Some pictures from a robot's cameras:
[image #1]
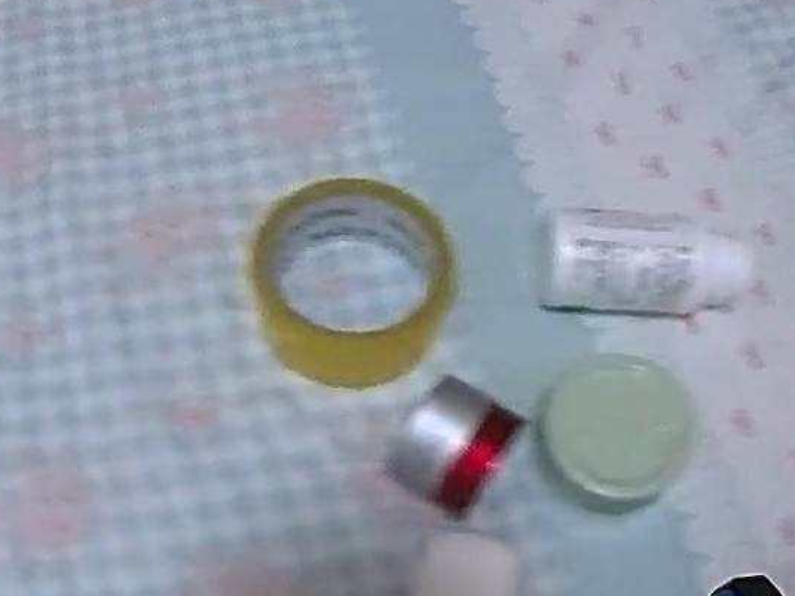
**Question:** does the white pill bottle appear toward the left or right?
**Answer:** Right

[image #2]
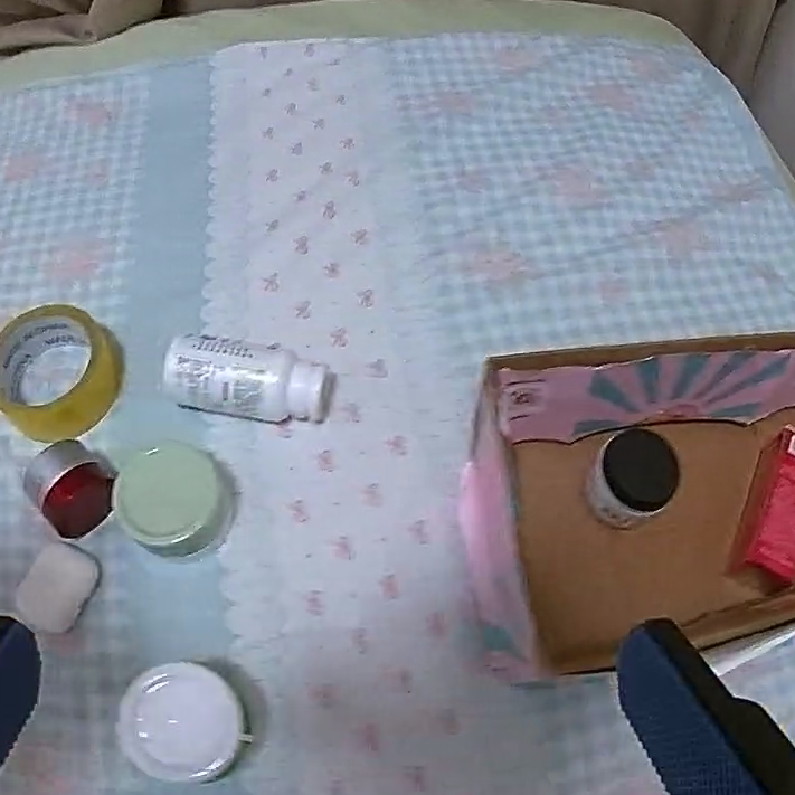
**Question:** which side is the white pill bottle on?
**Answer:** Left

